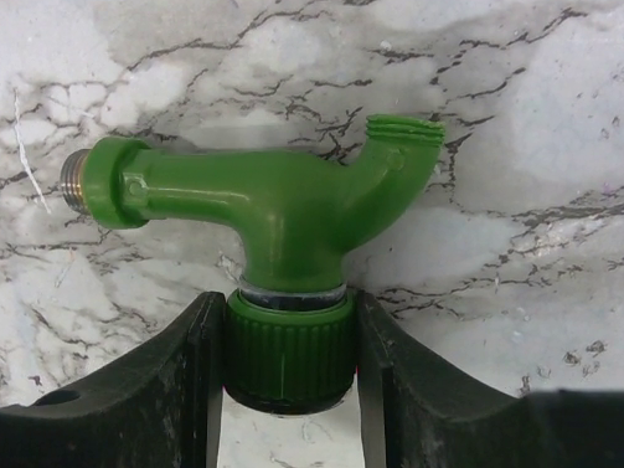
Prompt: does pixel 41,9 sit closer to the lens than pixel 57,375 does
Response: Yes

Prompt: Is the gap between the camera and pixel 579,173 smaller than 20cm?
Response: Yes

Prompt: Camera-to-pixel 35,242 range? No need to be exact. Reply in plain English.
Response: It's roughly 18cm from the lens.

